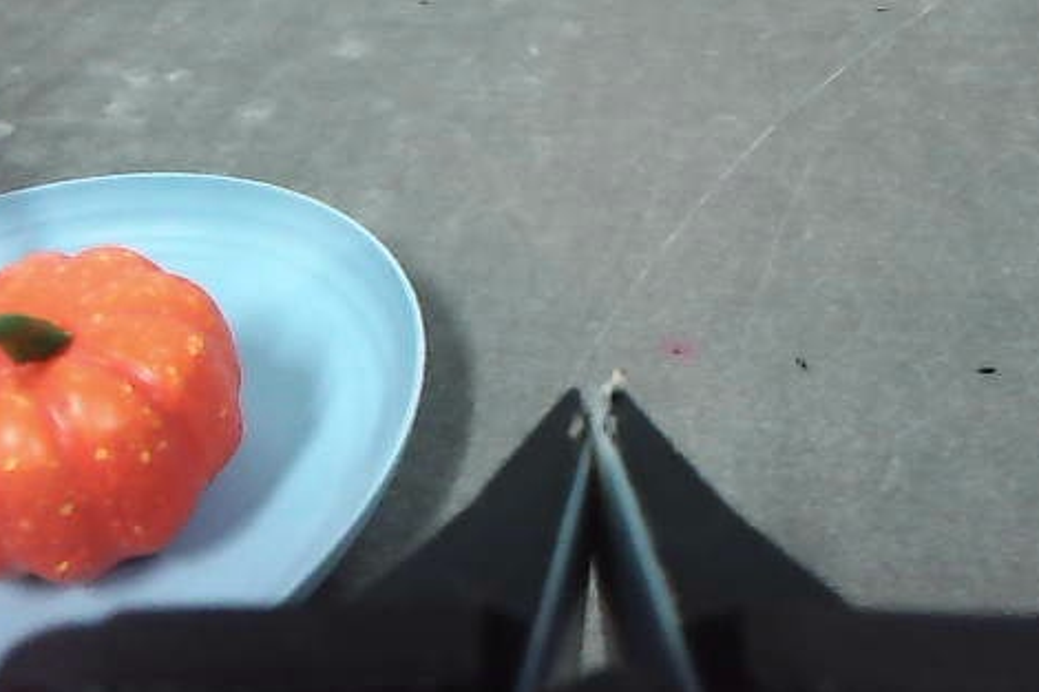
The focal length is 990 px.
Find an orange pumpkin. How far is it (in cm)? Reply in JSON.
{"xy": [58, 414], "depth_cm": 21.0}
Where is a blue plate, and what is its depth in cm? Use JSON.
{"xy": [319, 303], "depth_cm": 30.7}
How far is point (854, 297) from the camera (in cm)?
31.5
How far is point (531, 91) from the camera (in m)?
0.421
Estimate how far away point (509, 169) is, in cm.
37.5
